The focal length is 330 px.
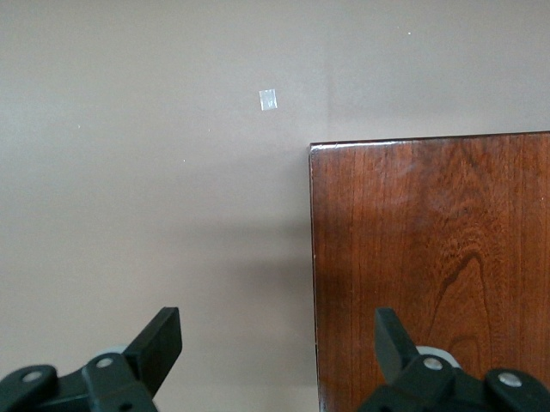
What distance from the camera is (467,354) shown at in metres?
0.343

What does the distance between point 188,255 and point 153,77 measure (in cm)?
28.9

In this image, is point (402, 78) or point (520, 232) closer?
point (520, 232)

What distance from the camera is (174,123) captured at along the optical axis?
0.524m

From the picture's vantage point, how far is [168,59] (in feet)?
1.669

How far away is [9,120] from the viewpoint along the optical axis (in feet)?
1.777

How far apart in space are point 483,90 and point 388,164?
297 mm

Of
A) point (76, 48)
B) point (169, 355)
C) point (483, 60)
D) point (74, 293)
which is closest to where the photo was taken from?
point (169, 355)

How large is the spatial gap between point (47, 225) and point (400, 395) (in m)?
0.644

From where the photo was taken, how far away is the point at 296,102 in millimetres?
508

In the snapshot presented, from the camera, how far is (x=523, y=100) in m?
0.488

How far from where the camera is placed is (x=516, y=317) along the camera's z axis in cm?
33.3

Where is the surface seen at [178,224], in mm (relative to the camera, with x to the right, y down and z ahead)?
(-164, 24, 551)

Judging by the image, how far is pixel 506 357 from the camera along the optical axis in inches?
13.43

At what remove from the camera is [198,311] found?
22.52 inches

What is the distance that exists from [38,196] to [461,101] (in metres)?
0.697

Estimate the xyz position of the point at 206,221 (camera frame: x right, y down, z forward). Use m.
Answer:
(-0.116, 0.020, 0.547)

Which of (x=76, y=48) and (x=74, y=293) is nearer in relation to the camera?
(x=76, y=48)

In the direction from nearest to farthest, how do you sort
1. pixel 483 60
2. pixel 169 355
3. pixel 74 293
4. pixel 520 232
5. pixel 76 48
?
pixel 169 355
pixel 520 232
pixel 483 60
pixel 76 48
pixel 74 293

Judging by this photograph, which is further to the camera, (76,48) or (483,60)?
(76,48)

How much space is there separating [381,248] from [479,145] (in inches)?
5.22

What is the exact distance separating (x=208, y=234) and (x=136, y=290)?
0.546 feet

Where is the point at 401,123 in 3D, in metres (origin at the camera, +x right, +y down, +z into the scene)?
(0.189, -0.132, 0.504)
